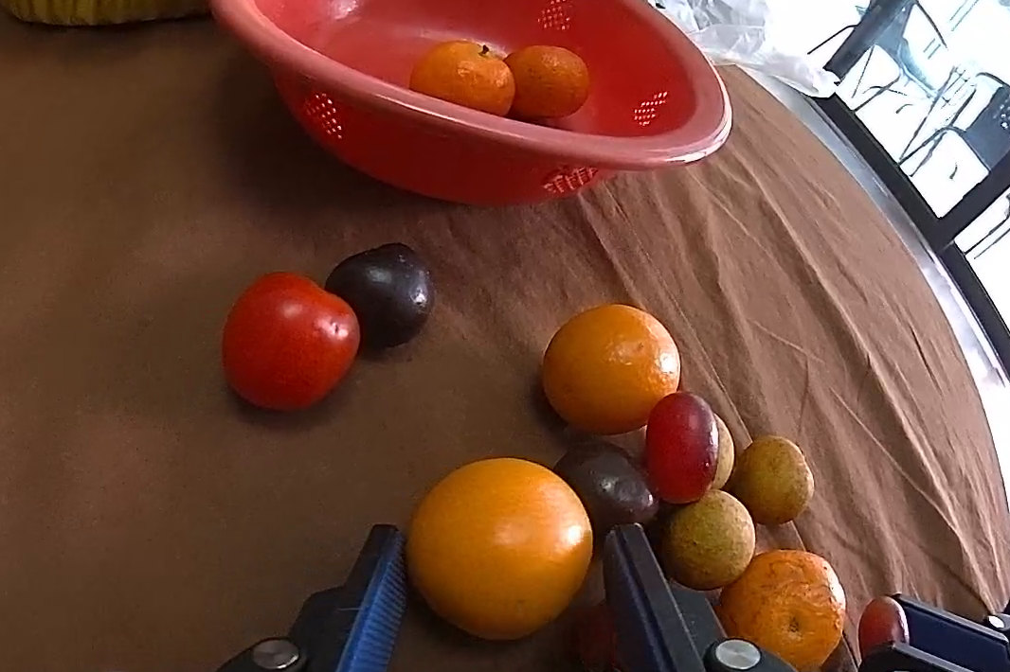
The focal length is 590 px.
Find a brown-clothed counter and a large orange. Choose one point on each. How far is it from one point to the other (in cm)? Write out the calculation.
Brown-clothed counter: at (3, 357), depth ≈ 11.2 cm
Large orange: at (500, 546), depth ≈ 10.8 cm
Gap in the image plane ≈ 13.8 cm
Depth gap = 11.2 - 10.8 = 0.4 cm
Total distance = sqrt(gap in the image plane^2 + depth gap^2) = sqrt(13.8^2 + 0.4^2) = 13.8 cm
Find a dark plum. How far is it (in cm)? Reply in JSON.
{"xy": [609, 487], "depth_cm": 13.4}
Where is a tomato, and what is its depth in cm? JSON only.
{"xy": [289, 341], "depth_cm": 12.0}
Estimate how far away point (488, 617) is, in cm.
11.0
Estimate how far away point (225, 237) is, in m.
0.155
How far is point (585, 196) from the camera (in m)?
0.222
